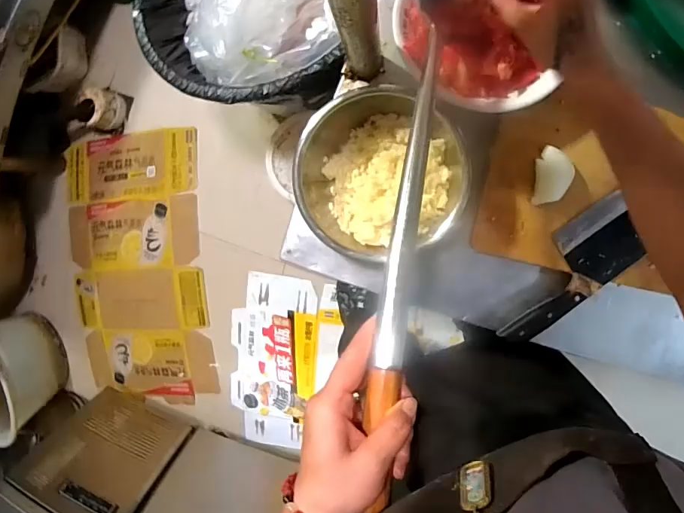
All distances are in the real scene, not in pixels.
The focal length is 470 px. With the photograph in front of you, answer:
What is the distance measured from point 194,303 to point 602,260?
1301mm

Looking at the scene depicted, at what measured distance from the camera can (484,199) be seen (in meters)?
0.52

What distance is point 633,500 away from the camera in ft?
0.59

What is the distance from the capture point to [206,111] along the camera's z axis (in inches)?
54.91

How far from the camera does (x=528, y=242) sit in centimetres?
51.2

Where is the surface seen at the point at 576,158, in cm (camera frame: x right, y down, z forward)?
(27.3, -12.0, 49.3)

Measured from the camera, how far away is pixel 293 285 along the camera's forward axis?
1.46 metres

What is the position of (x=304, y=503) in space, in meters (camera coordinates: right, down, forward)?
(-0.037, 0.170, 0.296)

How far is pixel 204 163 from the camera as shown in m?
1.42

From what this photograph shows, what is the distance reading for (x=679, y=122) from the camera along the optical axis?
46.7cm

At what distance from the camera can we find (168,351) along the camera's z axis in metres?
1.55

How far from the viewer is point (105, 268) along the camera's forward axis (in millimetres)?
1491

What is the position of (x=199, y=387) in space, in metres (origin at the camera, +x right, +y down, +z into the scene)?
(-0.530, 0.446, 1.561)
